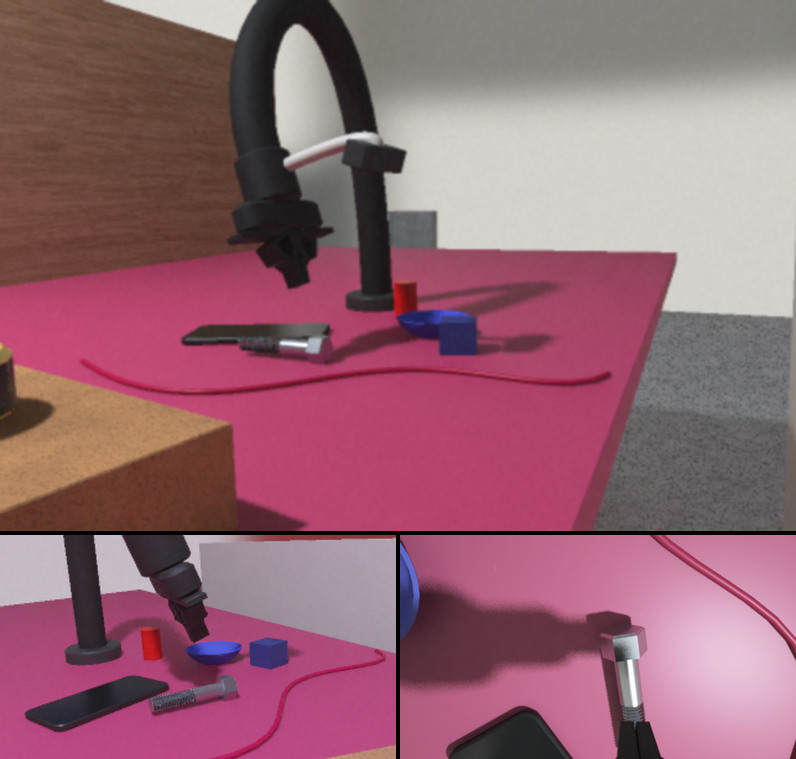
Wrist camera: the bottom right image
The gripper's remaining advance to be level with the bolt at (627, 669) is 5.4 cm.
